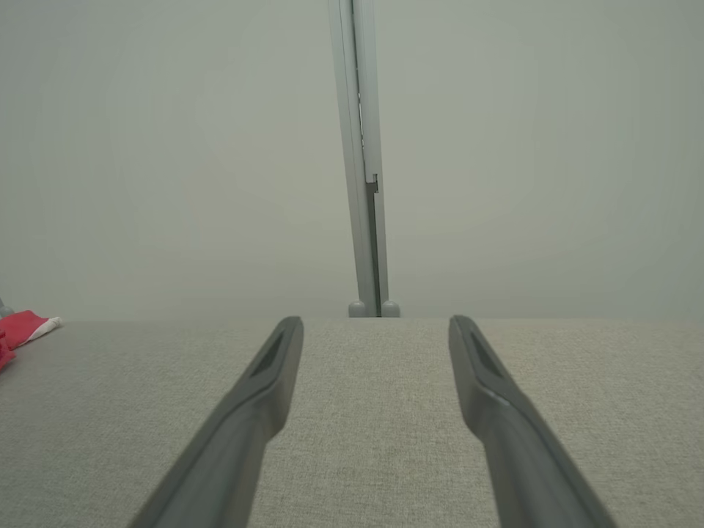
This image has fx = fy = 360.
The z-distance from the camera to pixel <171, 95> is 713 mm.
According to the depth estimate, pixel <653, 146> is 574 mm from the camera.
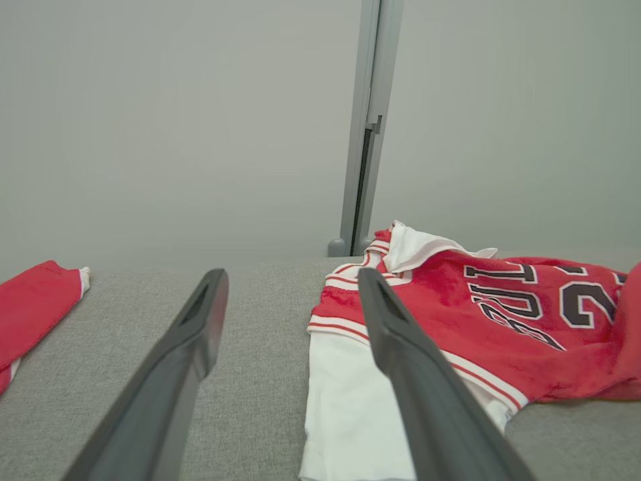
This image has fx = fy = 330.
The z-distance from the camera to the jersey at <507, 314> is 287 mm.
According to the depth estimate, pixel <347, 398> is 207 mm from the camera.
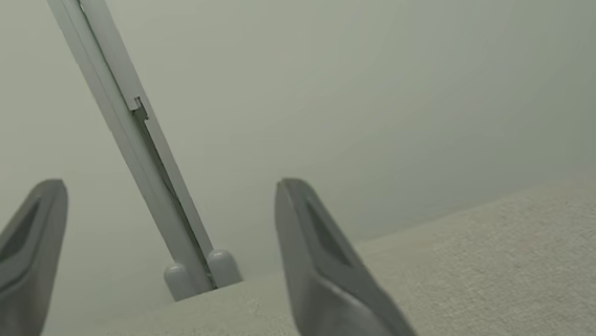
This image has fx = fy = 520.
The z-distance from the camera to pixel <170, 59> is 673 mm.
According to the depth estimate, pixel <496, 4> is 706 mm from the camera.
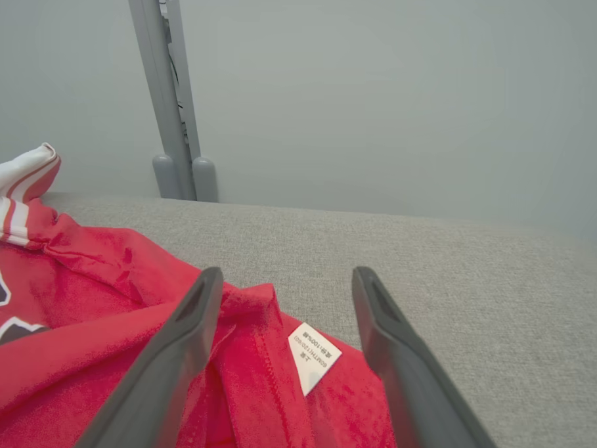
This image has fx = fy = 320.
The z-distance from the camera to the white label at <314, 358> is 161 mm.
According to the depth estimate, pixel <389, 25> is 443 mm from the camera.
